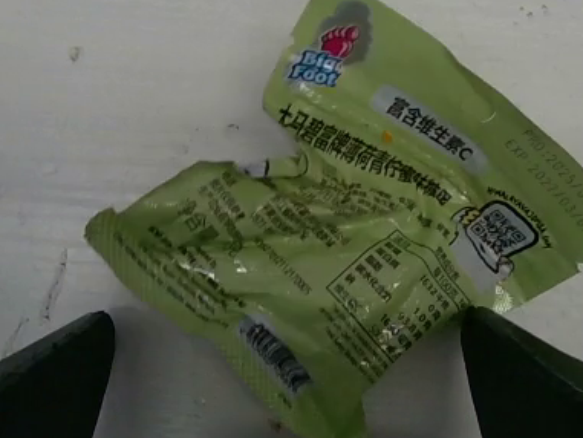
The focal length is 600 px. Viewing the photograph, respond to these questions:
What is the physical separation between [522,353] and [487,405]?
2.6cm

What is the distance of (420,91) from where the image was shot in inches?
5.11

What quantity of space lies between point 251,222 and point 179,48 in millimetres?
53

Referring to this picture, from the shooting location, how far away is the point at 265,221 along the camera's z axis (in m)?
0.13

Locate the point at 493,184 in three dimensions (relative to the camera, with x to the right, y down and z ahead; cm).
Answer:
(4.5, -0.8, 13.0)

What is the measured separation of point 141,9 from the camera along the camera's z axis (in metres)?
0.16

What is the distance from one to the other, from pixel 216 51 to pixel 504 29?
0.248 ft

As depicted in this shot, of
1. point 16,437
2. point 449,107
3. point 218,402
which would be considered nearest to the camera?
point 16,437

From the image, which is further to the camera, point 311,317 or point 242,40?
point 242,40

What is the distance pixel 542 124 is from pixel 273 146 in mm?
71

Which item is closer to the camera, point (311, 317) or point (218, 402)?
point (311, 317)

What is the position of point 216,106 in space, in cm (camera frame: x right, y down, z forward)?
(-1.9, -2.9, 15.5)

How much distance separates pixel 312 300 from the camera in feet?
0.43

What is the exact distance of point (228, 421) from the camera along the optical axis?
0.503 feet

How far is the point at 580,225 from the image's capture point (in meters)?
0.13

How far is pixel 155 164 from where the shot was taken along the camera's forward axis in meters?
0.15

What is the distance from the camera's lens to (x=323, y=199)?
0.14 m

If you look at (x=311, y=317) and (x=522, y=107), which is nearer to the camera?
(x=311, y=317)

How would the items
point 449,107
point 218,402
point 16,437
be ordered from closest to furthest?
point 16,437
point 449,107
point 218,402

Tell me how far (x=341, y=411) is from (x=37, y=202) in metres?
0.09

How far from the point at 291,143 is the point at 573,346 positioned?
0.299ft

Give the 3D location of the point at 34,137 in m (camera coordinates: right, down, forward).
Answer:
(-0.066, -0.021, 0.156)

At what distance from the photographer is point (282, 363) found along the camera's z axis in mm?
130
